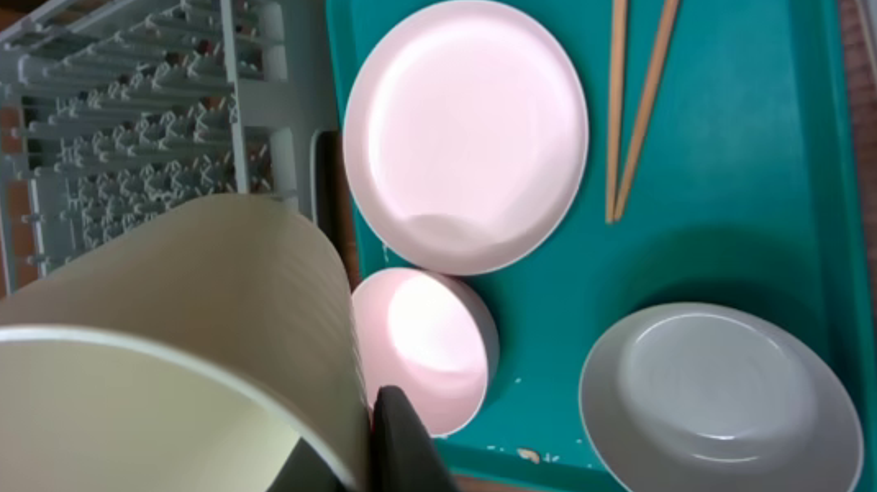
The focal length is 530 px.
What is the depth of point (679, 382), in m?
0.308
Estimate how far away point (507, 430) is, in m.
0.383
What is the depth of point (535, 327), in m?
0.361
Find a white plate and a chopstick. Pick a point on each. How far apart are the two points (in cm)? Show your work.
White plate: at (464, 125), depth ~ 37.8 cm
Chopstick: at (654, 66), depth ~ 29.7 cm
Gap across the image ~ 9.4 cm
Depth gap = 37.8 - 29.7 = 8.1 cm
Distance = sqrt(gap across the image**2 + depth gap**2) = sqrt(9.4**2 + 8.1**2) = 12.4 cm
